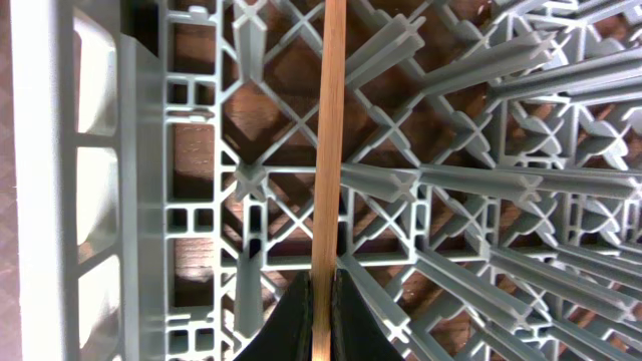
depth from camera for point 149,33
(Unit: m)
roughly 0.17 m

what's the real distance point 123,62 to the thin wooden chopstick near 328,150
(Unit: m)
roughly 0.09 m

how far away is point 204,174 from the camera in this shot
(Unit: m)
roughly 0.18 m

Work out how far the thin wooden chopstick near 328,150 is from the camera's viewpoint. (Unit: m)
roughly 0.09 m

